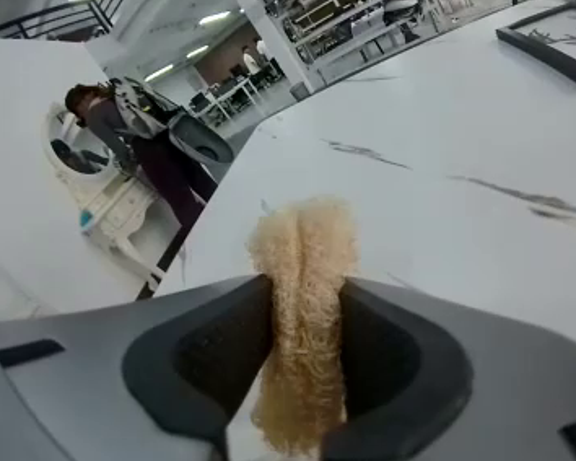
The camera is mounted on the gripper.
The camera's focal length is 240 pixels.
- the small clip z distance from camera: Not found.
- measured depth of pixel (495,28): 9.0 inches.
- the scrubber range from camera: 3.7 inches.
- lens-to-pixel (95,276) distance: 67.0 inches.
